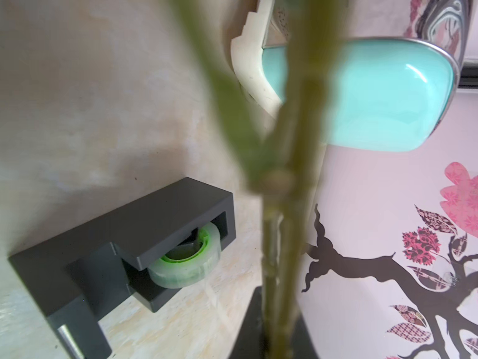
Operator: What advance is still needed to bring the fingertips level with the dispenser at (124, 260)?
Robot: roughly 3.0 centimetres
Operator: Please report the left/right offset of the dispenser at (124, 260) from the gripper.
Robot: left: 8.8 centimetres
